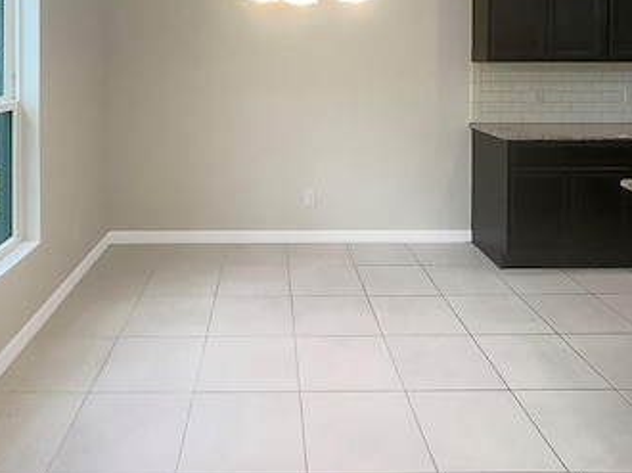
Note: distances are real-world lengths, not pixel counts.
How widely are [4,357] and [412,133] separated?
3335mm

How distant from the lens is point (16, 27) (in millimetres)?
3618

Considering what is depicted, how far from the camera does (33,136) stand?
12.2ft

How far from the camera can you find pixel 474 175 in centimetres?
548

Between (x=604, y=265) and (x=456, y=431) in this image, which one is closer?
(x=456, y=431)

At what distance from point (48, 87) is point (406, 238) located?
289 centimetres

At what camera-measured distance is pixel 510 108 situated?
5.43m

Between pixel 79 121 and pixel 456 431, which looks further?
pixel 79 121

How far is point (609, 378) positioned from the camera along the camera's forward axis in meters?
3.27

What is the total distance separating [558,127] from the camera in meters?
5.15

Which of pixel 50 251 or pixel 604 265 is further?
pixel 604 265

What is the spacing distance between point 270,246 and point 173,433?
9.45 ft

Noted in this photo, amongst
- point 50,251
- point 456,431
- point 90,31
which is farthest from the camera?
point 90,31

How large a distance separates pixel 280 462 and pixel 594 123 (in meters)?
3.92

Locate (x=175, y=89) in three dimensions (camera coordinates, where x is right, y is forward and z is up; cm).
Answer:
(-105, 531, 110)

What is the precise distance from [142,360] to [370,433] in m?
1.16

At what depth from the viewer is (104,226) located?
533 centimetres

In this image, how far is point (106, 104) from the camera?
5251mm

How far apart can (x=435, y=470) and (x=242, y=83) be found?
353cm

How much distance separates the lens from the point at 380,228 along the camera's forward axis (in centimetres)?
560

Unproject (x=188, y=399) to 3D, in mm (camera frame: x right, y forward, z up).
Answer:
(-512, 2965, -643)

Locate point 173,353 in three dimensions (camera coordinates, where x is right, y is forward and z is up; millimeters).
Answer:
(-667, 3427, -536)

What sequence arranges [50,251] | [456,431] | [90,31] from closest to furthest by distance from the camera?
1. [456,431]
2. [50,251]
3. [90,31]
